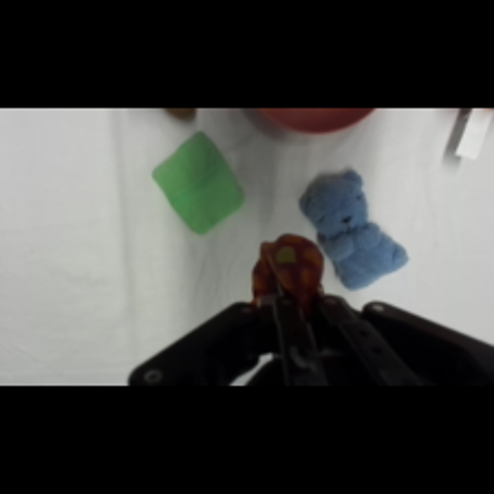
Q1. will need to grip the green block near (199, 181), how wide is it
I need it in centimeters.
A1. 7.6 centimeters

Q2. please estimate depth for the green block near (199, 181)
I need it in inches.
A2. 11.7 inches

